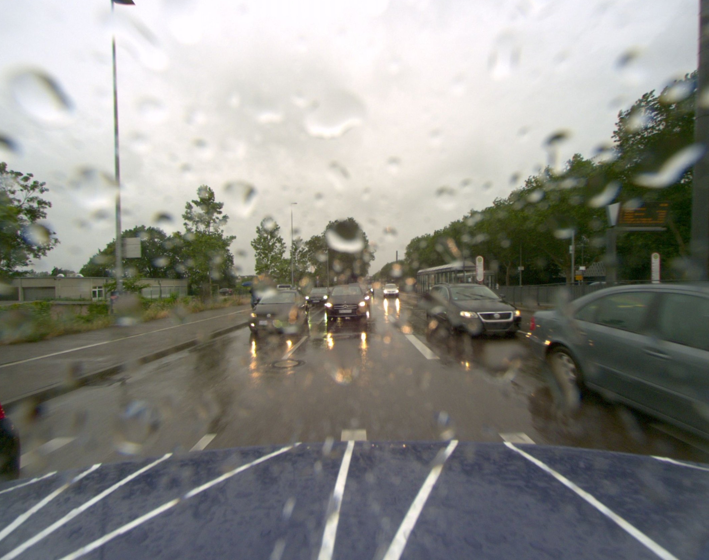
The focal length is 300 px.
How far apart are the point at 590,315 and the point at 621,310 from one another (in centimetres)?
39

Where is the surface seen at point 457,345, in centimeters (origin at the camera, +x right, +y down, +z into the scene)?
(268, 171, 790)

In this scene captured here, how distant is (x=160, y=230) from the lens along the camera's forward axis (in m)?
72.4

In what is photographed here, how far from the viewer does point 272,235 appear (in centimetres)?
3260

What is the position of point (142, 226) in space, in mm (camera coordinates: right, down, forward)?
(-50353, -12493, 72243)

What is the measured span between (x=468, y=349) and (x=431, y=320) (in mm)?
3363

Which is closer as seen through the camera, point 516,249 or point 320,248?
point 516,249

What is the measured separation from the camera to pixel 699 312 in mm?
2581

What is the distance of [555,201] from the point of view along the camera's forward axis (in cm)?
3938

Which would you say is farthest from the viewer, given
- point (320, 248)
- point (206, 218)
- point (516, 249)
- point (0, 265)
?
point (320, 248)

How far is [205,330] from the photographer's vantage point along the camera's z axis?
11113mm

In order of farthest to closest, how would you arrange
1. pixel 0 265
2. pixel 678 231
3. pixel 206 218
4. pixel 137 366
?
pixel 678 231
pixel 0 265
pixel 206 218
pixel 137 366

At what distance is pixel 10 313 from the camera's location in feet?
57.5

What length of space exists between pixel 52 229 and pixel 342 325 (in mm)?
37932

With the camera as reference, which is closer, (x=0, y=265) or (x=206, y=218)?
(x=206, y=218)

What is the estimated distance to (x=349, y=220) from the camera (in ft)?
256

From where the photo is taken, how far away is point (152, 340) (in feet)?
29.7

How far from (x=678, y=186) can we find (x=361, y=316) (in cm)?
3483

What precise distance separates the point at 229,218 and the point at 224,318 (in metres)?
8.83

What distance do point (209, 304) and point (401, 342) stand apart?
1557 cm

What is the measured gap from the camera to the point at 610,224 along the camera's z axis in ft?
34.2

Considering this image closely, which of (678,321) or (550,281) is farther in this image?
(550,281)

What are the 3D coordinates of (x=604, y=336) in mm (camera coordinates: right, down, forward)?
(2898, 660, 3538)
